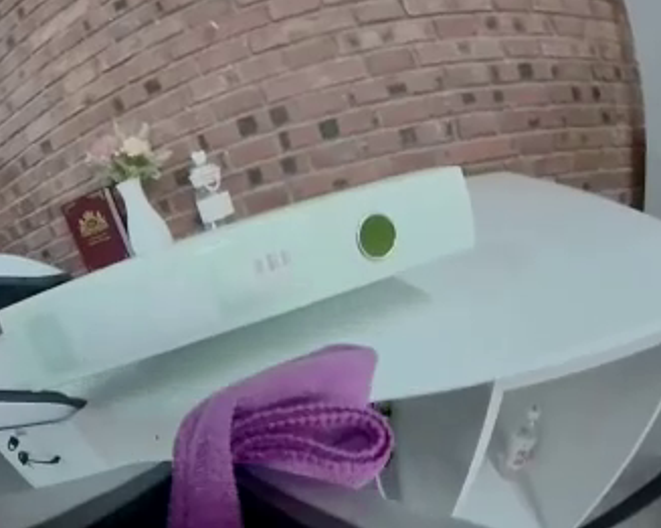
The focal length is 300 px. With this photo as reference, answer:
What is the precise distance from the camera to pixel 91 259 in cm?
67.3

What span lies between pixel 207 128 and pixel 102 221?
14.53 inches

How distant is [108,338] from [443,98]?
842mm

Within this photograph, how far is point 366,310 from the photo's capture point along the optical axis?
0.969 ft

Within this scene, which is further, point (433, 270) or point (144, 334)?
point (433, 270)

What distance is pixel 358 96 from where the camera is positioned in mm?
710

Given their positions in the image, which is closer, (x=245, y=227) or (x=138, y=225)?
(x=245, y=227)

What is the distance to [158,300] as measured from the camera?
15.0 cm

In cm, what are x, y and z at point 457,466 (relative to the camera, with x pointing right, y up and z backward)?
(18.1, -24.3, -35.9)

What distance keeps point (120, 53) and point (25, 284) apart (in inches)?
29.94

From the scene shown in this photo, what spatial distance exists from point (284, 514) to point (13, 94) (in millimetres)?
1117

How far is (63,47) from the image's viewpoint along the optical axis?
1.706 ft

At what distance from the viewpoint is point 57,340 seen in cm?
12.1

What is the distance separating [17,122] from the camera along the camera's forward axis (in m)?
0.543

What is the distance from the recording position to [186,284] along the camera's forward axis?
155 mm

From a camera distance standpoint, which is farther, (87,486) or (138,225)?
(138,225)

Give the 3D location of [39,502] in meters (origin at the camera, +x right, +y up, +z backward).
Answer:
(-0.061, -0.055, -0.034)
